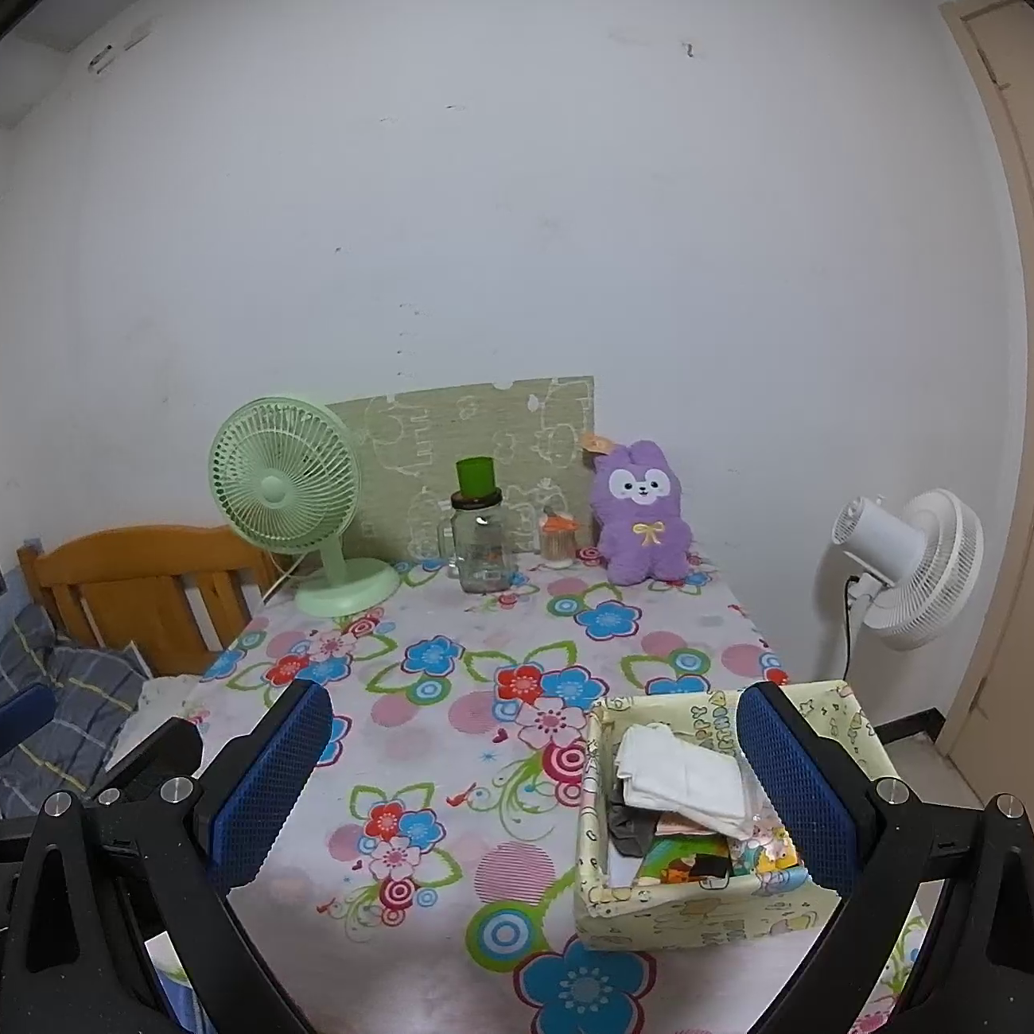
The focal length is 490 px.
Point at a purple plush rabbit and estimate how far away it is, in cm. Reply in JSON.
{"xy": [639, 513], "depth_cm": 67.2}
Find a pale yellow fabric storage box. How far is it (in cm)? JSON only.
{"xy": [696, 903], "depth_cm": 17.8}
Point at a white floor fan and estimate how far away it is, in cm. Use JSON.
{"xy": [911, 565], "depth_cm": 61.7}
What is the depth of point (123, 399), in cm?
69.2
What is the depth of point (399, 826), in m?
0.333
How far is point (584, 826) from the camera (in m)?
0.227
